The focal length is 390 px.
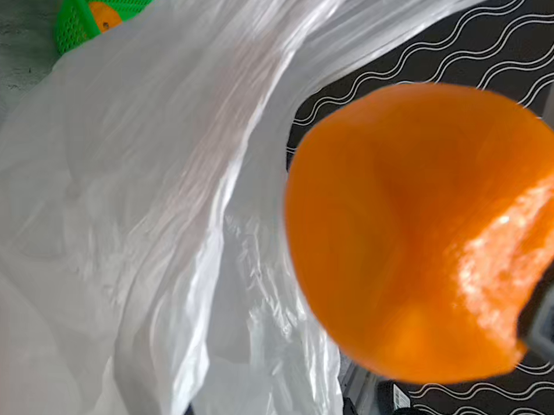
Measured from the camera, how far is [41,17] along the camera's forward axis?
39.8 cm

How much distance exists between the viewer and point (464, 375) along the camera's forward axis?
11.2 centimetres

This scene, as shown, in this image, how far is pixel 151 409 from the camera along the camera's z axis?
7.7cm

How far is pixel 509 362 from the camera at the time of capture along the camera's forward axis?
11.5cm

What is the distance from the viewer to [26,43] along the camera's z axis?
0.372m

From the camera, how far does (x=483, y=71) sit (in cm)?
68.3

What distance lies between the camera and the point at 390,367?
111 mm
